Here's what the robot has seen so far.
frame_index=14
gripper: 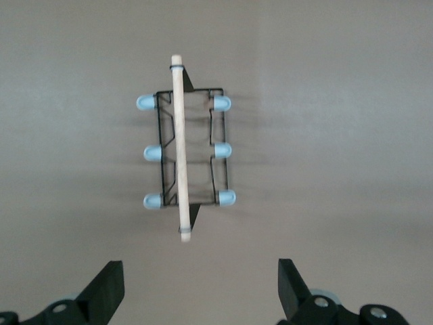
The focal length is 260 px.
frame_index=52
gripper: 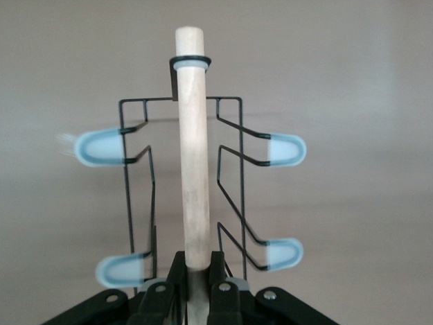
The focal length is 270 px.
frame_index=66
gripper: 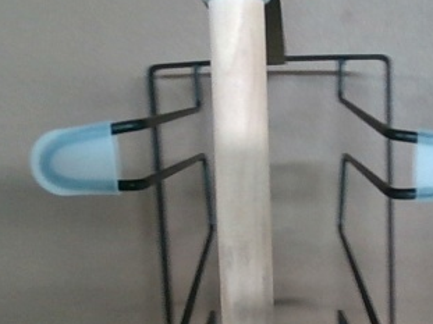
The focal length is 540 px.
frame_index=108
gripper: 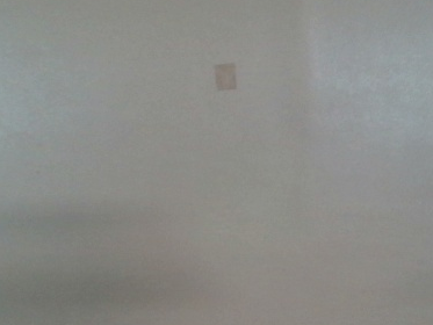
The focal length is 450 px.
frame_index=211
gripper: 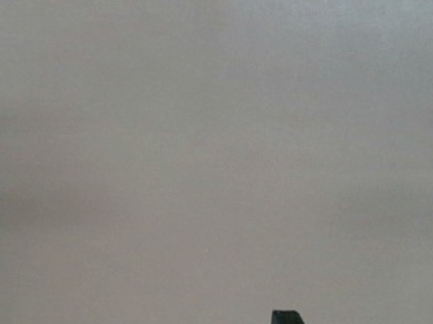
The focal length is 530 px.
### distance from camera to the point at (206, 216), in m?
Approximately 0.568 m.

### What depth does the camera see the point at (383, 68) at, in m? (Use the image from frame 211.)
Approximately 0.557 m.

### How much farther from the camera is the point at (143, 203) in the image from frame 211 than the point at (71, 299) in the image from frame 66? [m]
0.209 m.

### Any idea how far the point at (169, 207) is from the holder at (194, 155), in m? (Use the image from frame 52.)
Approximately 0.309 m.

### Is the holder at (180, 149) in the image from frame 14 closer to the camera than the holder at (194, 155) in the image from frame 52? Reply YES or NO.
NO.

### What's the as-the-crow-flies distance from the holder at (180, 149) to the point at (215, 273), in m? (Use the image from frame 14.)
Approximately 0.320 m.

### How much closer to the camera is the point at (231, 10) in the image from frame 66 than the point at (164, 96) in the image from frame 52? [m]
0.283 m.

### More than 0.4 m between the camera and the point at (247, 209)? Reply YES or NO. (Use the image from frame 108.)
YES.

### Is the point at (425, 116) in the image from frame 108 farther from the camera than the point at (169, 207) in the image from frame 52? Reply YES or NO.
YES.

